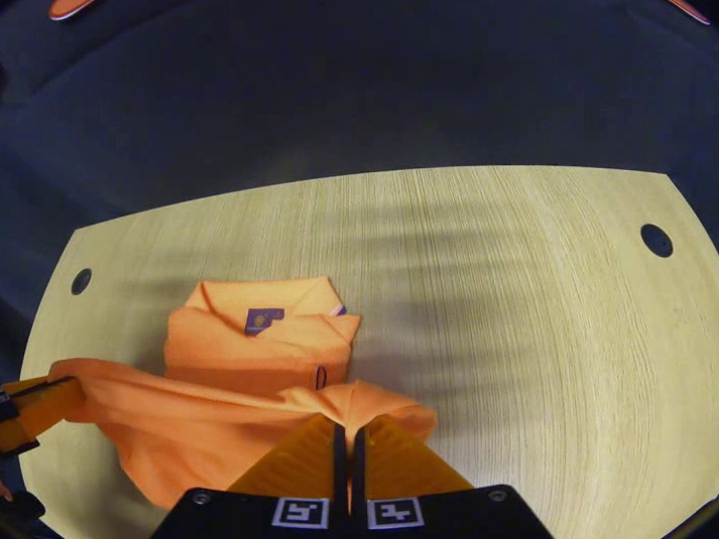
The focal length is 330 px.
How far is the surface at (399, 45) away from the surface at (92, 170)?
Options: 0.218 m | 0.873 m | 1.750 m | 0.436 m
0.436 m
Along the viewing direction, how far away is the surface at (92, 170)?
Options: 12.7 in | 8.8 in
12.7 in
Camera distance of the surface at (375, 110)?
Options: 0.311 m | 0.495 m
0.311 m
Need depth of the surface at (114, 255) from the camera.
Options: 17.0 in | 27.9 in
17.0 in
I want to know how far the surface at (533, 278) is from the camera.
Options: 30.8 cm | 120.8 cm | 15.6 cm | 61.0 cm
30.8 cm
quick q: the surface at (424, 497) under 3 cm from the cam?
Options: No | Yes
No
